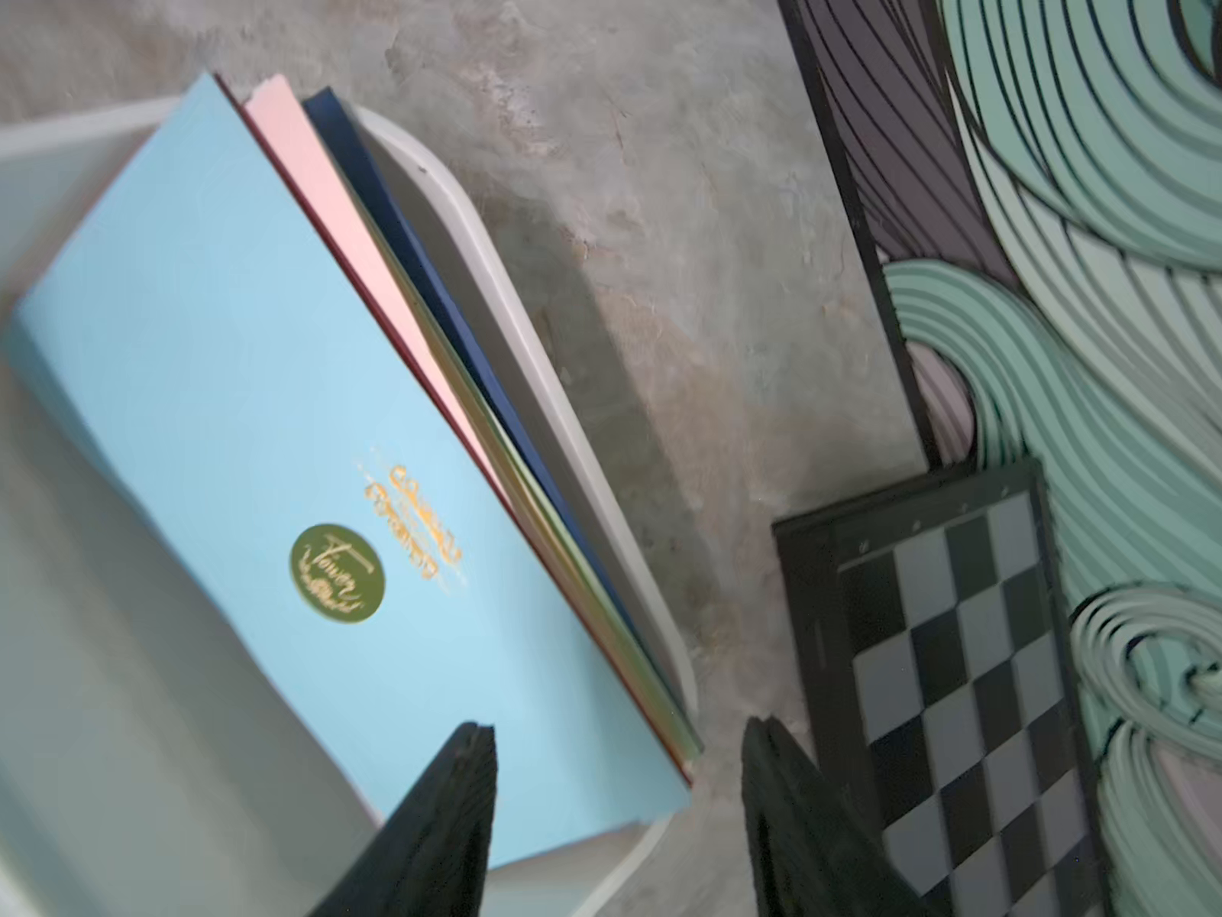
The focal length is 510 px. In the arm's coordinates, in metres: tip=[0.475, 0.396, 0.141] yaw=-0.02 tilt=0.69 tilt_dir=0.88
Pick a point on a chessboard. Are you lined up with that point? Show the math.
Chessboard: pixel (972, 714)
Spot straight below the gripper: (521, 656)
Offset right in the picture ≈ 0.258 m
Offset up in the picture ≈ -0.069 m
Picture right, in the arm's axes = (cos(yaw), sin(yaw)) = (cos(-0.02), sin(-0.02)) = (1.000, -0.020)
Picture up, in the arm's axes = (-sin(yaw), cos(yaw)) = (0.020, 1.000)
Move = offset right · picture right + offset up · picture up = 0.258 · (1.000, -0.020) + (-0.069) · (0.020, 1.000) = (0.257, -0.074) m
Target = tip + move = (0.475, 0.396) + (0.257, -0.074) = (0.732, 0.322) m
Length of the move = √(0.257² + (-0.074)²) = 0.267 m
Lined up (within 0.02 m)? 0.267 ≥ 0.02, so no
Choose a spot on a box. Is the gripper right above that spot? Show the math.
Box: pixel (488, 263)
Spot straight below the gripper: (521, 656)
Offset right in the picture ≈ -0.010 m
Offset up in the picture ≈ 0.105 m
Picture right, in the arm's axes = (cos(yaw), sin(yaw)) = (cos(-0.02), sin(-0.02)) = (1.000, -0.020)
Picture up, in the arm's axes = (-sin(yaw), cos(yaw)) = (0.020, 1.000)
Move = offset right · picture right + offset up · picture up = -0.010 · (1.000, -0.020) + 0.105 · (0.020, 1.000) = (-0.008, 0.105) m
Target = tip + move = (0.475, 0.396) + (-0.008, 0.105) = (0.467, 0.501) m
Length of the move = √((-0.008)² + 0.105²) = 0.105 m
Lined up (within 0.02 m)? 0.105 ≥ 0.02, so no
